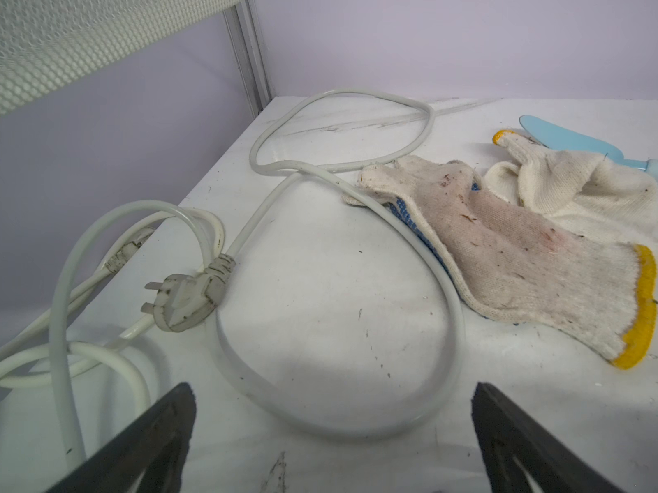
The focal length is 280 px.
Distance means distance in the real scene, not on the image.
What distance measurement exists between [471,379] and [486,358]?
16 millimetres

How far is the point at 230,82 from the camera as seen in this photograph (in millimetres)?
397

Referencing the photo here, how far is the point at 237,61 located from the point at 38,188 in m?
0.298

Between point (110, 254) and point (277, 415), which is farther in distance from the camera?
point (110, 254)

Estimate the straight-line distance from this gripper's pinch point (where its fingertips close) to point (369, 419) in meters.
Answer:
0.060

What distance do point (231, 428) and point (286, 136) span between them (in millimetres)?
292

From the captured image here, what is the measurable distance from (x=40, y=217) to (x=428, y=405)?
0.981ft

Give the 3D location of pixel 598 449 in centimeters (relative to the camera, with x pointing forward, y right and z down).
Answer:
(12.2, 12.1, 8.5)

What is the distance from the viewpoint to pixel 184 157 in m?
0.334

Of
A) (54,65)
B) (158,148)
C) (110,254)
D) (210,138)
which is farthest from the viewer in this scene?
(210,138)

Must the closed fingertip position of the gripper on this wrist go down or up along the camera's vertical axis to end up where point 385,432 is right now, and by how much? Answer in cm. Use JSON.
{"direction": "down", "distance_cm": 3.6}

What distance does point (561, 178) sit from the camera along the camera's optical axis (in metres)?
0.189

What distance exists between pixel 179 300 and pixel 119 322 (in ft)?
0.213

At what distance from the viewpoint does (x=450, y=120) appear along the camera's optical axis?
0.317 m

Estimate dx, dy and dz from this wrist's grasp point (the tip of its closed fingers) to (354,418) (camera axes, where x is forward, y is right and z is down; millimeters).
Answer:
(48, 11, 33)

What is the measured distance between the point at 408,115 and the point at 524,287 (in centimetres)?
24.8

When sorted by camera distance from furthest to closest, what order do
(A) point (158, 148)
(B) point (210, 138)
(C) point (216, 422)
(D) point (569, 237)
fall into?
(B) point (210, 138), (A) point (158, 148), (D) point (569, 237), (C) point (216, 422)

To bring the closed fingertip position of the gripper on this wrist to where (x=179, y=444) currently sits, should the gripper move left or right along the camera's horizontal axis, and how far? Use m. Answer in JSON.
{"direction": "left", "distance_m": 0.049}

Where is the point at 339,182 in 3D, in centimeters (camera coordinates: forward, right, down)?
(23.5, 0.9, -5.1)

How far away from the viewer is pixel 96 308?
214mm

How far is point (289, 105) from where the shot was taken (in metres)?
0.402

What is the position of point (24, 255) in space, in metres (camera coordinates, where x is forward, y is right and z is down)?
(0.214, -0.226, 0.006)

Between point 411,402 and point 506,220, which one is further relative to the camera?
point 506,220

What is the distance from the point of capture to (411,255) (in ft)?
0.665

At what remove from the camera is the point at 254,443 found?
0.144 metres

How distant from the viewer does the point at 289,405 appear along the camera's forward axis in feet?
0.496

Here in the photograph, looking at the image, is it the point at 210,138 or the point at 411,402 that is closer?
the point at 411,402
